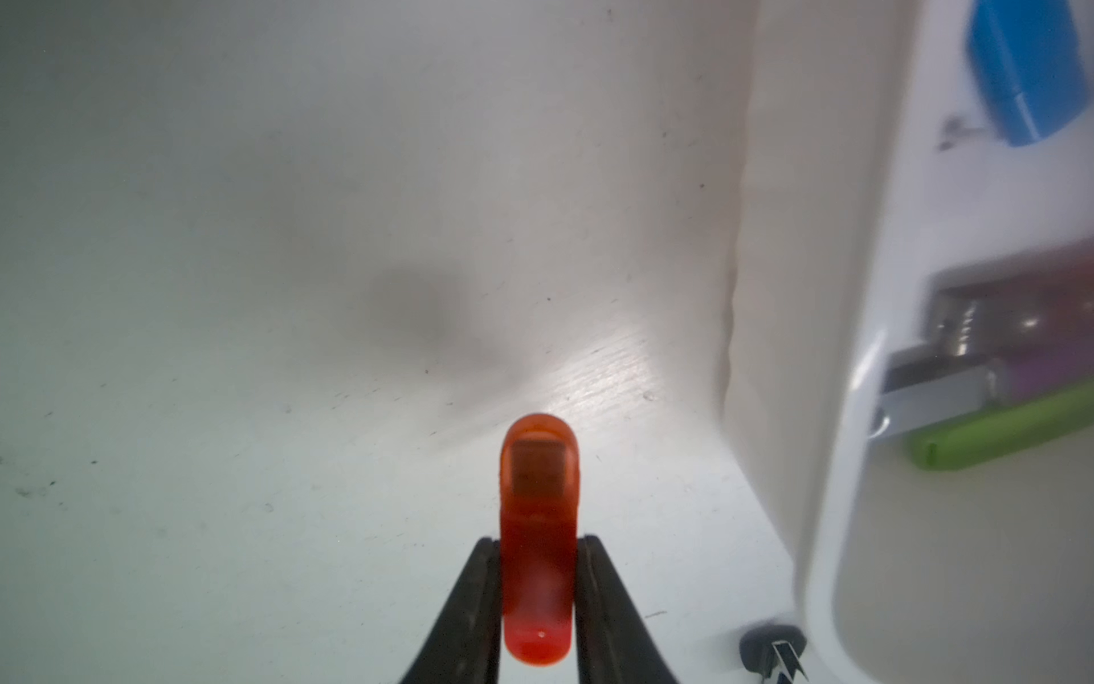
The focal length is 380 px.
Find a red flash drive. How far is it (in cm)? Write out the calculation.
Pixel: (548, 585)
Endpoints: (500, 539), (576, 539)
Apparent size = 576 - 500 = 76 px
Real size ≈ 1.7 cm
Distance from the camera = focal length · real size / apparent size = 380 · 1.7 / 76 = 8.5 cm
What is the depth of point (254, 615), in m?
0.172
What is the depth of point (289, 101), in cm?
10.1
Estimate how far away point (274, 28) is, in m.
0.095
